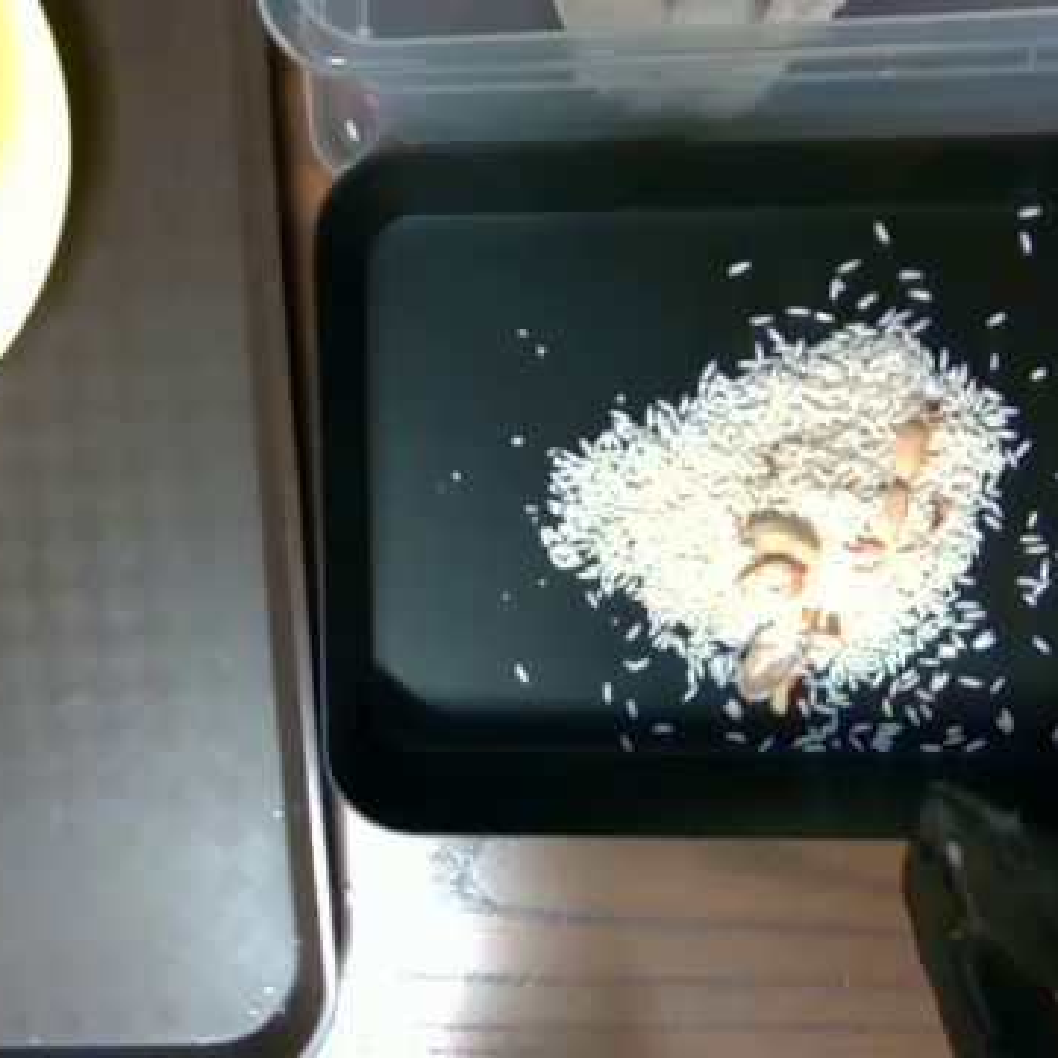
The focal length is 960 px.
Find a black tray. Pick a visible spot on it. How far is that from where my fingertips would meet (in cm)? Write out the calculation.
Where the fingertips would meet: at (415, 875), depth: about 9.5 cm
Black tray: at (565, 245), depth: about 28.5 cm
Forward = object depth - fingertip depth = 28.5 - 9.5 = 19.0 cm
Right of the fingertips: about 4.4 cm
Down from the fingertips: about -11.8 cm
Distance = sqrt(forward^2 + right^2 + down^2) = sqrt(19.0^2 + 4.4^2 + (-11.8)^2) = 22.8 cm
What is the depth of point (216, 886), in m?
0.319
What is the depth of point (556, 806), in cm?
29.0
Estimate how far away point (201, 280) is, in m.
0.291
